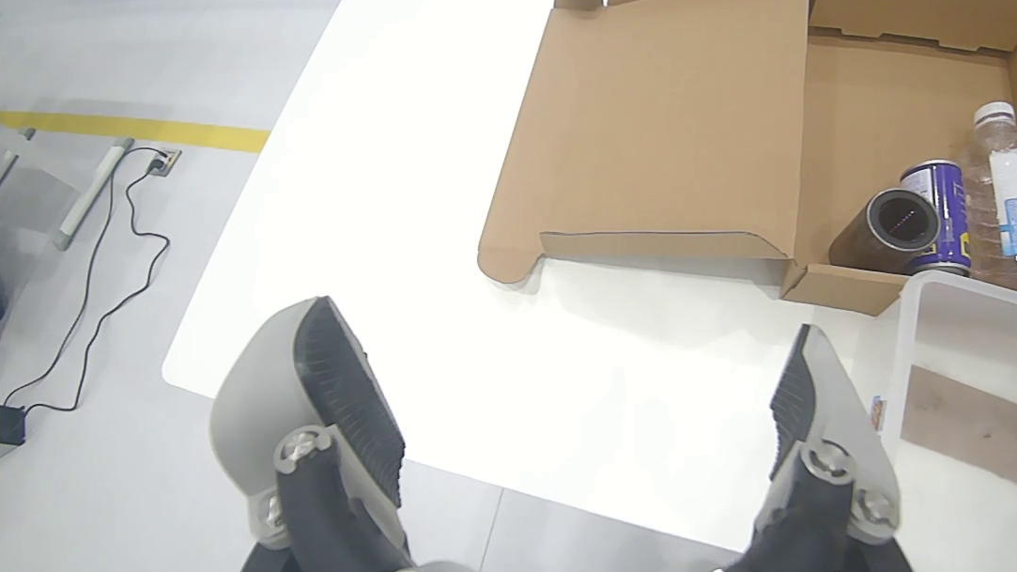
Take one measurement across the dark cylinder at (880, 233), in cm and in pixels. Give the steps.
Actual span ≈ 4.7 cm
Opposite edges: (859, 212), (908, 261)
Span in the image = √((908 − 859)² + (261 − 212)²) = 69 px
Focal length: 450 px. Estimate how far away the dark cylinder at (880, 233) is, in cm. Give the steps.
Depth = focal length × actual span / span in the image = 450 × 4.7 / 69 = 30.7 cm
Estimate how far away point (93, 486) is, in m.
1.24
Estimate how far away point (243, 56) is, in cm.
175.8
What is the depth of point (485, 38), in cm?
51.5
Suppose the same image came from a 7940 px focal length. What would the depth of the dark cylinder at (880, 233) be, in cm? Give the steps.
Depth = focal length × actual span / span in the image = 7940 × 4.7 / 69 = 540.8 cm
